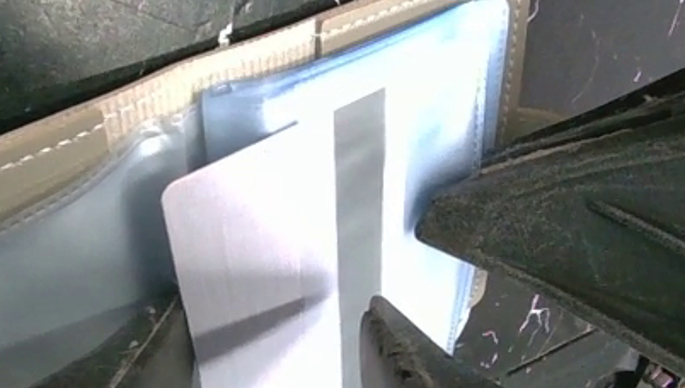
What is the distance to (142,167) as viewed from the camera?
0.401 feet

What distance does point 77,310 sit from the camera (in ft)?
0.409

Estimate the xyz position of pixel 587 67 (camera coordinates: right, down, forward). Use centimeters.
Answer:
(6.7, -3.5, 20.9)

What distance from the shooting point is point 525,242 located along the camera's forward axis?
0.532 feet

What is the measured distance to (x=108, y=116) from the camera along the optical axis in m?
0.115

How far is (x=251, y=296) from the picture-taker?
0.469ft

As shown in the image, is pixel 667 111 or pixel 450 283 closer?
pixel 667 111

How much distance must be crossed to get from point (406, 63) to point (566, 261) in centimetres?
5.6

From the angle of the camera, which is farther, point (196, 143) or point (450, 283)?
point (450, 283)

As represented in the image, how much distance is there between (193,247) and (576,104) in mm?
132

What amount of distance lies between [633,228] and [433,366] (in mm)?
69

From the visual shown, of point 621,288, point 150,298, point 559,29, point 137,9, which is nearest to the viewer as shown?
point 137,9

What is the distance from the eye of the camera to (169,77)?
120mm

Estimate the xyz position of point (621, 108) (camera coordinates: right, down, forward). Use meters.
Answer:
(0.058, -0.018, 0.161)

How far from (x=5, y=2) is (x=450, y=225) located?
0.333 feet

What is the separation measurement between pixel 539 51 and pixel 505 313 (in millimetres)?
100

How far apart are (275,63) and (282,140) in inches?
0.56

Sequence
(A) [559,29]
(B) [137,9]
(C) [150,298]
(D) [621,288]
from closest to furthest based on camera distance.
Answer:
(B) [137,9]
(C) [150,298]
(D) [621,288]
(A) [559,29]

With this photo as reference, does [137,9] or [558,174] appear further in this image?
[558,174]

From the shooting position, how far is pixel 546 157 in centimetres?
15.7

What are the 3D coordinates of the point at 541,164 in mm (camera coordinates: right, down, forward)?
(40, -6, 154)

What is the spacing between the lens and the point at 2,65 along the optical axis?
0.103 metres

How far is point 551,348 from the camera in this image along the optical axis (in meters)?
0.298
